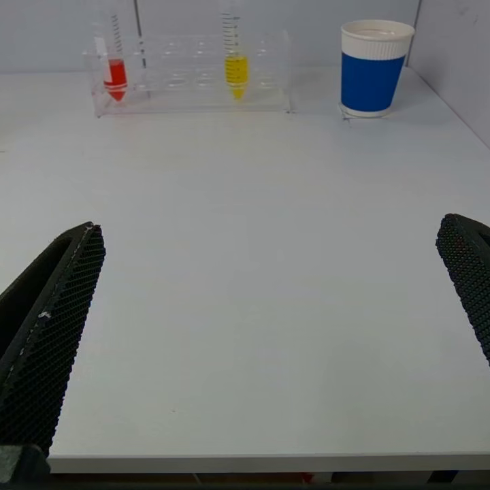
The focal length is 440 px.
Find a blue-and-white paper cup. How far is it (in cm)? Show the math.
Position in the image: (377, 39)
Edge pixels: (342, 68), (402, 69)
Span in pixels = sqrt((402 - 342)^2 + (69 - 68)^2) = 60 px
Physical span: about 6.4 cm
Distance = focal length * physical span / span in pixels = 440 * 6.4 / 60 = 46.9 cm
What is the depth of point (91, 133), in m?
0.499
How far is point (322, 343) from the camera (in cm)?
26.6
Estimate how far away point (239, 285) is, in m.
0.306
